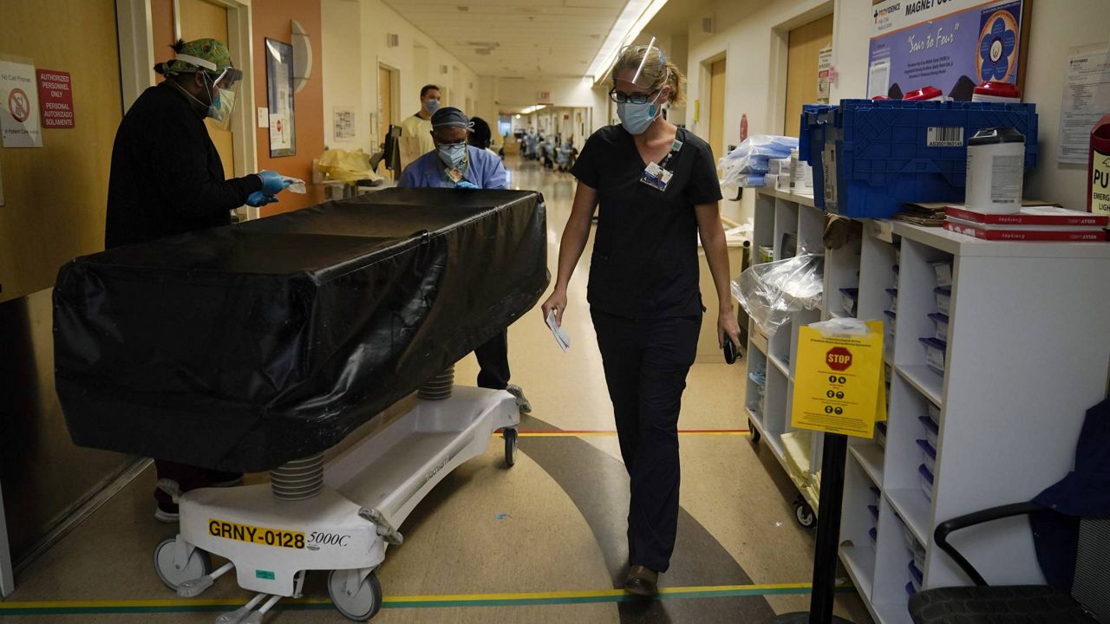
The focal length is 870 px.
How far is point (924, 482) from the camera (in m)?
2.186
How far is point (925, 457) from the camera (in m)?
2.188
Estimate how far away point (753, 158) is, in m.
3.674
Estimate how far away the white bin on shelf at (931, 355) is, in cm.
216.4
